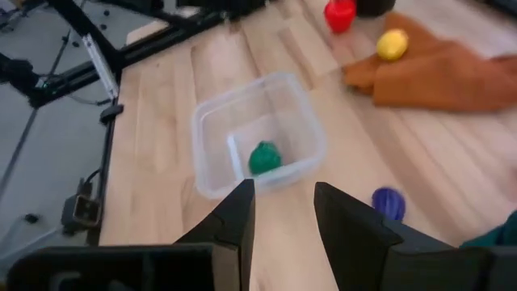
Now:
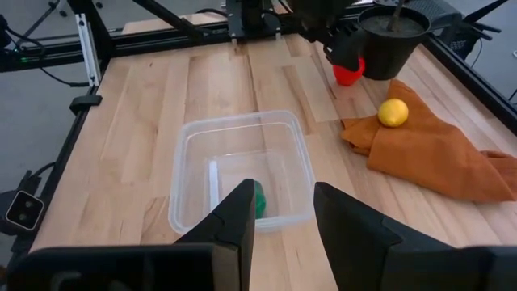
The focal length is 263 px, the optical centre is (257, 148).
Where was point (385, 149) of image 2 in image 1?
[388, 82]
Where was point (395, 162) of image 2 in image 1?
[400, 92]
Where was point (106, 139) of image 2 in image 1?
[135, 140]
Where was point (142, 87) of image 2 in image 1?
[155, 87]
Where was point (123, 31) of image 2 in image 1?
[127, 42]
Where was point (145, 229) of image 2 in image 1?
[184, 206]
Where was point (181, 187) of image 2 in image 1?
[203, 161]
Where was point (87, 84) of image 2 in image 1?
[110, 98]
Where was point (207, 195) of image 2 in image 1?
[229, 162]
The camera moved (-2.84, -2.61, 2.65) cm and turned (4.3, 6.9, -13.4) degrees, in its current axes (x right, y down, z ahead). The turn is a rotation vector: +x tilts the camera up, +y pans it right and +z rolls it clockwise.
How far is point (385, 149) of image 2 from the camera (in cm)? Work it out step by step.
In image 1: (388, 82)
Lens distortion: small
Corrected for the turn = (388, 82) rotated by (-4.3, -6.9, 13.4) degrees = (358, 132)
Disparity in x = 358 - 385 = -27 px
Pixels from centre = 358 - 257 = 101 px
Depth = (focal length * move right - pixels from centre * move ahead) / disparity = (263 * (-2.84) - 101 * 2.65) / (-27) = (-746.92 - 267.65) / (-27) = -1014.57 / (-27) = 37.6 cm
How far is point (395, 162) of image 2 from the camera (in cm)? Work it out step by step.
In image 1: (400, 92)
Lens distortion: small
Corrected for the turn = (400, 92) rotated by (-4.3, -6.9, 13.4) degrees = (367, 143)
Disparity in x = 367 - 395 = -28 px
Pixels from centre = 367 - 257 = 110 px
Depth = (focal length * move right - pixels from centre * move ahead) / disparity = (263 * (-2.84) - 110 * 2.65) / (-28) = (-746.92 - 291.5) / (-28) = -1038.42 / (-28) = 37.1 cm
